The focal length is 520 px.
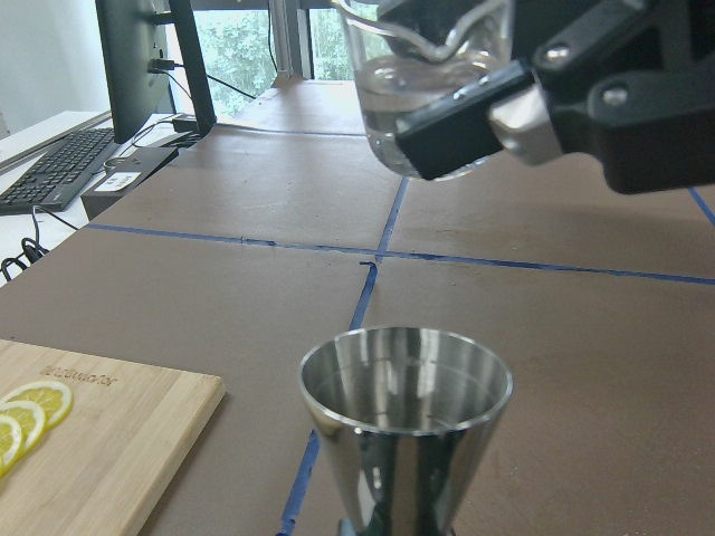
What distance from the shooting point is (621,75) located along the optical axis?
11.1 centimetres

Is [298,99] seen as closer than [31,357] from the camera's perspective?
No

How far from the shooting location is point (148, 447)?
1.202ft

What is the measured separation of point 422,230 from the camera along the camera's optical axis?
0.652m

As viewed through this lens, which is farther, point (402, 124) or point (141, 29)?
point (141, 29)

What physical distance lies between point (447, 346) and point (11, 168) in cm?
124.4

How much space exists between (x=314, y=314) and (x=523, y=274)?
23.1 cm

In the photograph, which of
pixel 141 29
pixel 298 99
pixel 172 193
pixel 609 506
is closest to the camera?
pixel 609 506

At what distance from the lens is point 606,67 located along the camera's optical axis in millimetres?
119

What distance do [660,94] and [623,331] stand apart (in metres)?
0.429

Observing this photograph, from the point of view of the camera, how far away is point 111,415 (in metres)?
0.390

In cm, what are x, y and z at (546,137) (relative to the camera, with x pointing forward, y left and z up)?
(12.6, -4.6, 3.2)

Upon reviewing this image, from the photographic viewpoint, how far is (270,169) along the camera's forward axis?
83.8cm

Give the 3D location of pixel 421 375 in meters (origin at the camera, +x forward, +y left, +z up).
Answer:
(0.233, -0.029, -0.047)

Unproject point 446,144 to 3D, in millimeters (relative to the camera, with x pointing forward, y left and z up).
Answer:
(143, -24, 35)

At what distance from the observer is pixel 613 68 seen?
0.391 ft

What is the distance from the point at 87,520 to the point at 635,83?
1.198ft

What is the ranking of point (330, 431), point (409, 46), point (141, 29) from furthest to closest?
1. point (141, 29)
2. point (330, 431)
3. point (409, 46)

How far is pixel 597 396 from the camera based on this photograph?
41.5 centimetres

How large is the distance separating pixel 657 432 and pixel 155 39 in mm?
1047

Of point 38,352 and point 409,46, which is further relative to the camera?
point 38,352

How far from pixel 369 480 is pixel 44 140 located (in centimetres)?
141.8

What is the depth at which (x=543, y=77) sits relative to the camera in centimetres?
12.3
